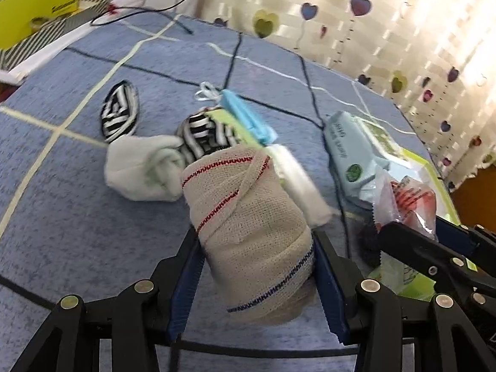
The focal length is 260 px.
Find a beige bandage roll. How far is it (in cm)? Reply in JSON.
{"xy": [252, 224], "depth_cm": 9.7}
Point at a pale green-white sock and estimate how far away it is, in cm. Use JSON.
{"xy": [145, 173], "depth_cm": 18.8}
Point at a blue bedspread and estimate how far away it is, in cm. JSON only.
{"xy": [43, 224], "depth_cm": 15.6}
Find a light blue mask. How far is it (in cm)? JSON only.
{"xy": [247, 118], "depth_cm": 29.6}
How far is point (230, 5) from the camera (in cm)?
55.2
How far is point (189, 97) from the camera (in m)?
0.329
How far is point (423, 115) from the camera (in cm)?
84.3
